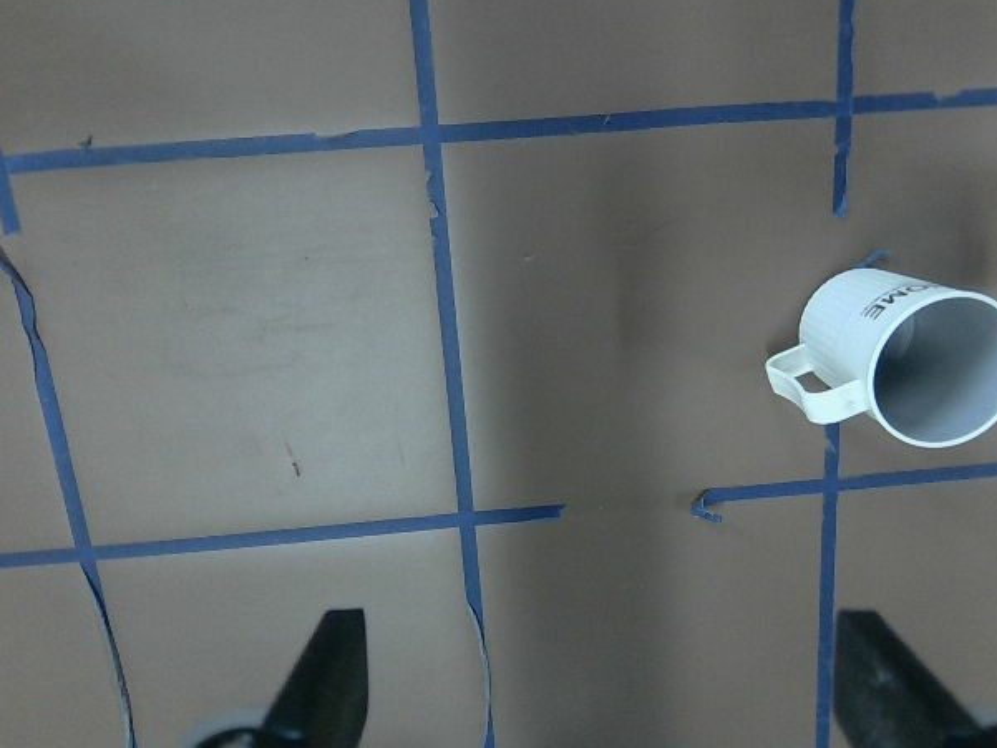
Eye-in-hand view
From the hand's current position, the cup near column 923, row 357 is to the right.
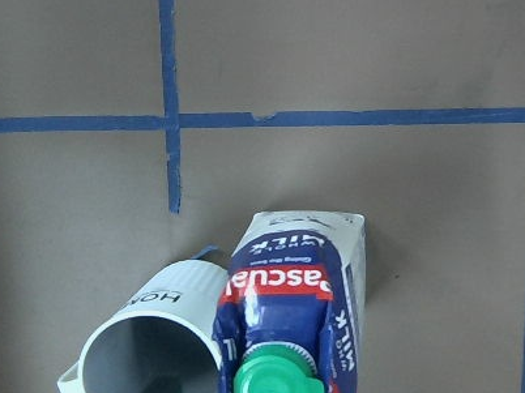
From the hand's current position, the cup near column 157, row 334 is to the left.
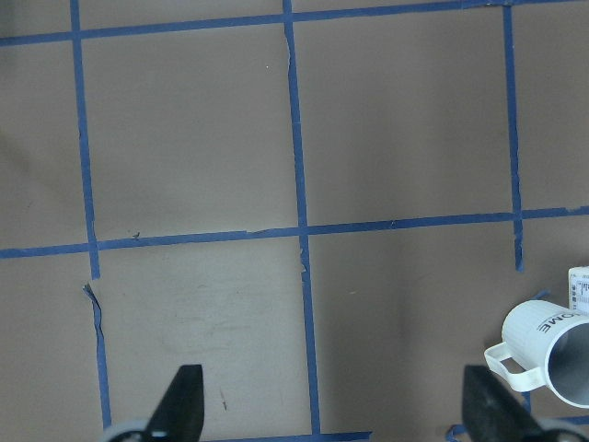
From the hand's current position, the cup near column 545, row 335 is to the right.
